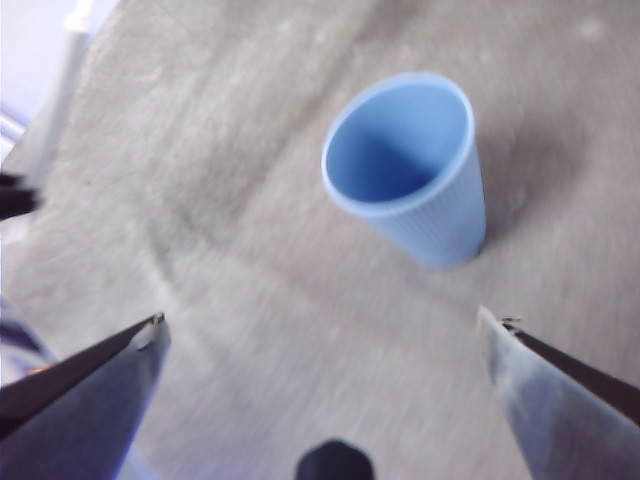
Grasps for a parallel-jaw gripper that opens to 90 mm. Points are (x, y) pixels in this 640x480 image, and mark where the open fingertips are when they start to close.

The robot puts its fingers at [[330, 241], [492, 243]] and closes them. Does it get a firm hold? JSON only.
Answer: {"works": false, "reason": "slips"}

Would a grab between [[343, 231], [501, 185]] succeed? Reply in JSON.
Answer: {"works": true}

